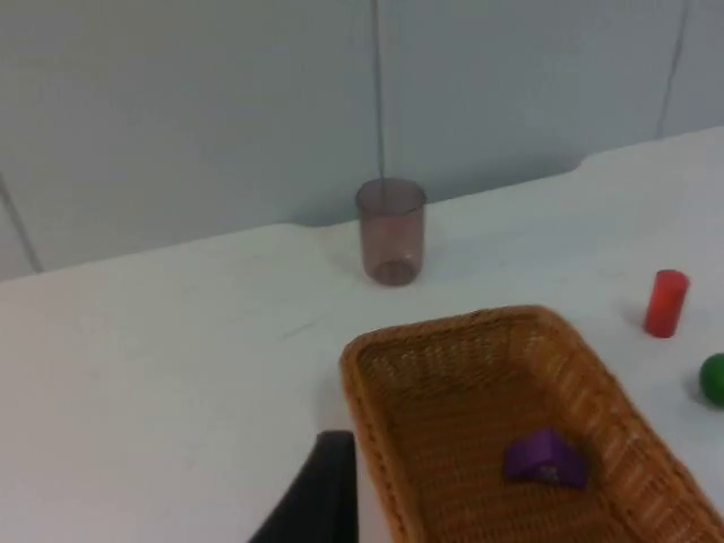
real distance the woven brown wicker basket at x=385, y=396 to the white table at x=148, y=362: 9.2 in
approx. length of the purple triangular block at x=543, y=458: 2.3 in
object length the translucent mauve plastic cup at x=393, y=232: 4.4 in
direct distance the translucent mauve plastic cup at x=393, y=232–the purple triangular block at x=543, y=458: 10.7 in
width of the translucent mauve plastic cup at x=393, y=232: 2.5 in
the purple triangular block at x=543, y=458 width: 1.6 in
